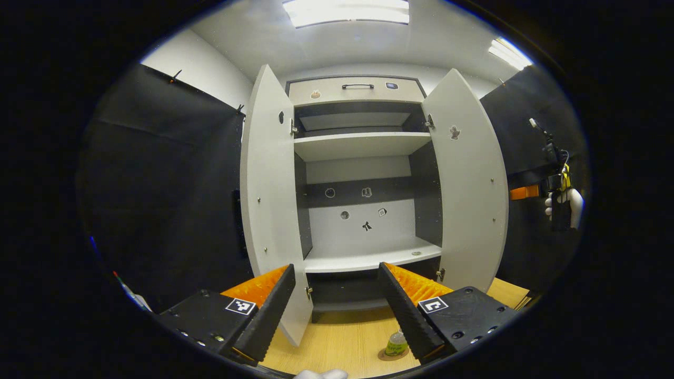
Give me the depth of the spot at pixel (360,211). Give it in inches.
28

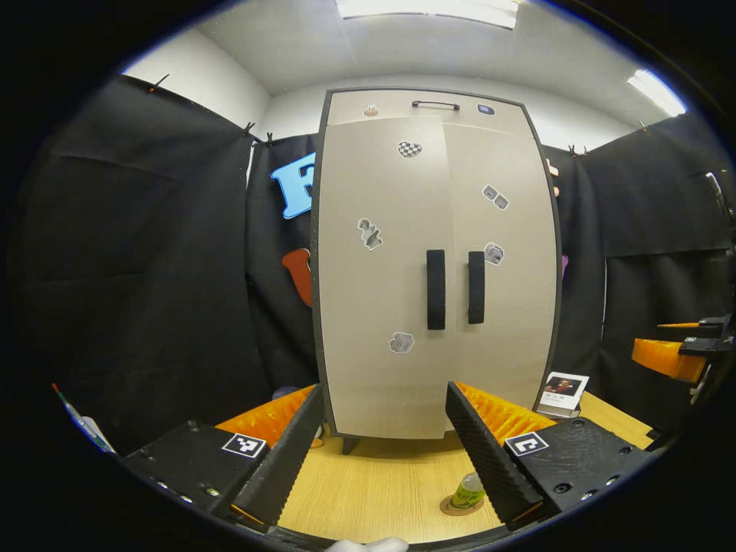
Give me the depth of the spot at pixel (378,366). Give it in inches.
16

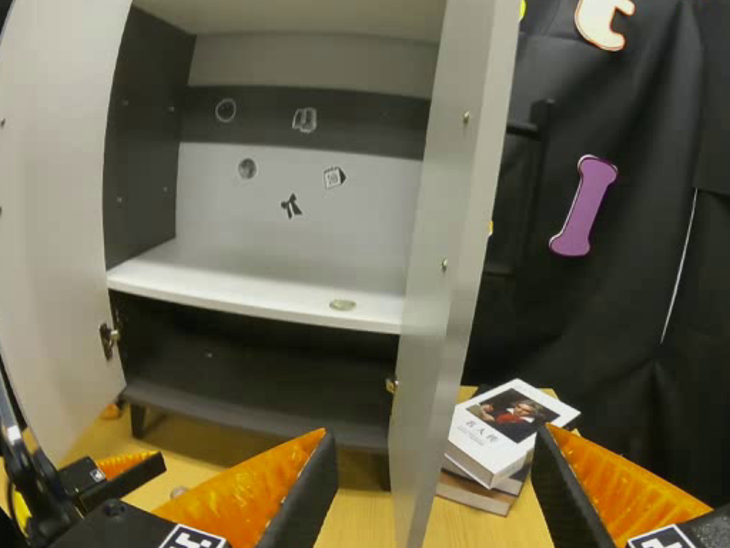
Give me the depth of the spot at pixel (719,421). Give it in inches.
29

